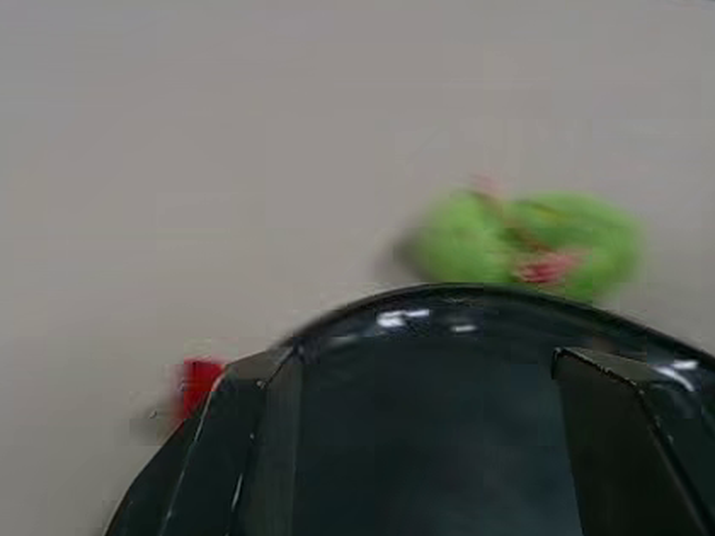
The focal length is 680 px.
Question: For this image, determine the depth of the green tag @ (526, 235). Answer in millimeters.
Answer: 252 millimetres

Question: Is the separation between the surface at (504, 312) and the camera under 390 millimetres?
Answer: yes

Question: Give the depth of the surface at (194, 439) relative to the camera. Answer in millimeters.
Answer: 71 millimetres

Question: Which sits in front relative to the camera, the surface at (138, 410) or the surface at (555, 203)?
Answer: the surface at (138, 410)

Question: Looking at this photo, what's the depth of the surface at (370, 245)? Answer in millimeters.
Answer: 275 millimetres

Question: How far would I have to move to get from the surface at (555, 203) to the green tag @ (526, 235) in a straight line? Answer in millimeters.
Answer: 21 millimetres

